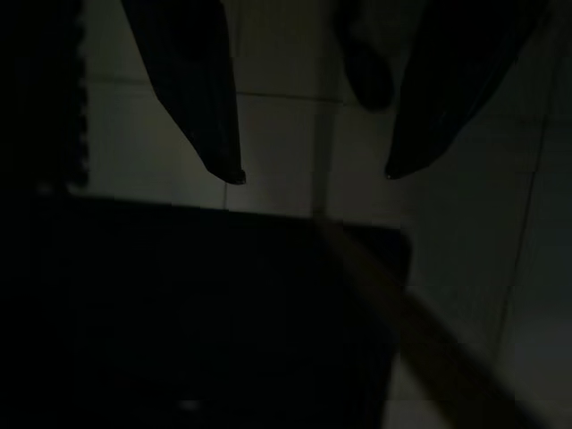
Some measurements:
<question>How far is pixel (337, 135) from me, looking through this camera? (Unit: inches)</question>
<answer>It's 27 inches away.</answer>
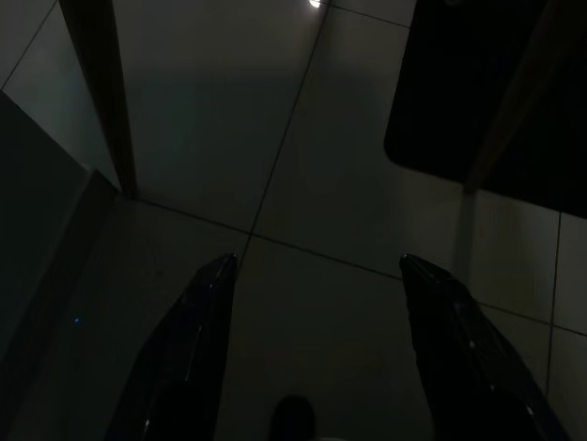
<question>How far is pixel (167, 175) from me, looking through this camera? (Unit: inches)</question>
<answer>It's 31 inches away.</answer>
